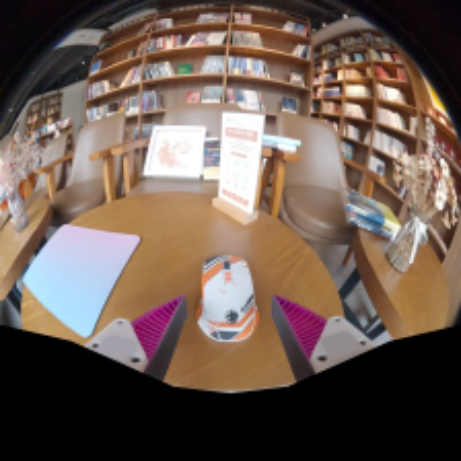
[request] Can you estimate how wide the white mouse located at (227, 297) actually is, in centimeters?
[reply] The white mouse located at (227, 297): about 5.6 centimeters.
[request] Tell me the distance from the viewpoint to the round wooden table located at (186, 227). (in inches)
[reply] Approximately 13.3 inches.
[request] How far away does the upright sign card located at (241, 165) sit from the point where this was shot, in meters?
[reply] About 0.327 meters.
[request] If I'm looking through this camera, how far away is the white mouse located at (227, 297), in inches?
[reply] It's roughly 7.2 inches from the lens.
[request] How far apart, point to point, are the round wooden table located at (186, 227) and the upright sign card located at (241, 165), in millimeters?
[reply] Just about 158 millimeters.
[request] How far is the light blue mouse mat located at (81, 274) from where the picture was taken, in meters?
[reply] That's 0.206 meters.
